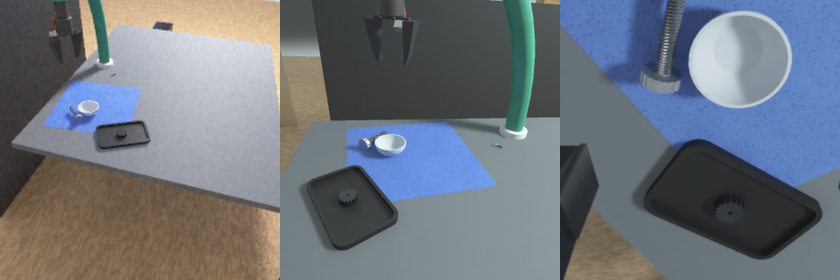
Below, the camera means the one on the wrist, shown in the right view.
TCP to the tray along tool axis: 23 cm
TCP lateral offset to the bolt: left by 5 cm
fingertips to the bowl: 24 cm
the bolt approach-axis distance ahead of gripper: 21 cm
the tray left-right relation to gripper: right
